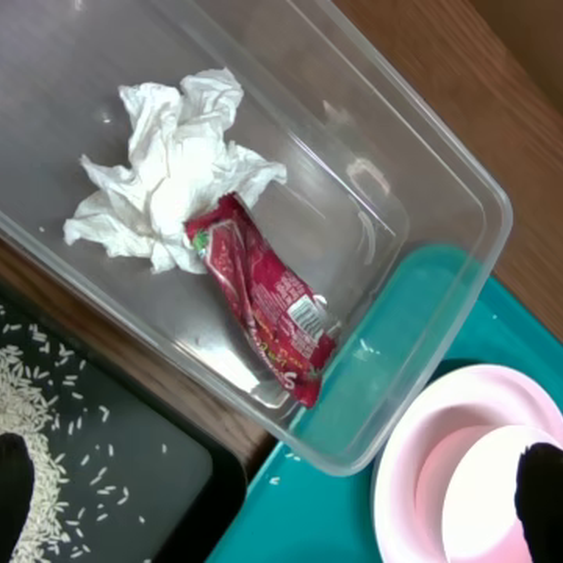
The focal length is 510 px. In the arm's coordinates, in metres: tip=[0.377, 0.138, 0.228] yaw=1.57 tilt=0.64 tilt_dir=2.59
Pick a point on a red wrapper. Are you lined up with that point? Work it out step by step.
Red wrapper: at (280, 313)
Spot straight below the gripper: (137, 365)
Gap right in the image ≈ 0.083 m
Gap up in the image ≈ 0.033 m
Image right, in the arm's axes = (cos(yaw), sin(yaw)) = (cos(1.57), sin(1.57)) = (0.001, 1.000)
Image up, in the arm's axes = (-sin(yaw), cos(yaw)) = (-1.000, 0.001)
Move = gap right × image right + gap up × image up = 0.083 × (0.001, 1.000) + 0.033 × (-1.000, 0.001) = (-0.033, 0.083) m
New position = tip + move = (0.377, 0.138) + (-0.033, 0.083) = (0.344, 0.221) m
Distance to move = √((-0.033)² + 0.083²) = 0.089 m
Lined up (within 0.02 m)? 0.089 ≥ 0.02, so no
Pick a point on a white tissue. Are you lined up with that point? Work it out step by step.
White tissue: at (190, 169)
Spot straight below the gripper: (137, 365)
Gap right in the image ≈ 0.019 m
Gap up in the image ≈ 0.109 m
Image right, in the arm's axes = (cos(yaw), sin(yaw)) = (cos(1.57), sin(1.57)) = (0.001, 1.000)
Image up, in the arm's axes = (-sin(yaw), cos(yaw)) = (-1.000, 0.001)
Move = gap right × image right + gap up × image up = 0.019 × (0.001, 1.000) + 0.109 × (-1.000, 0.001) = (-0.109, 0.019) m
New position = tip + move = (0.377, 0.138) + (-0.109, 0.019) = (0.268, 0.157) m
Distance to move = √((-0.109)² + 0.019²) = 0.111 m
Lined up (within 0.02 m)? 0.111 ≥ 0.02, so no
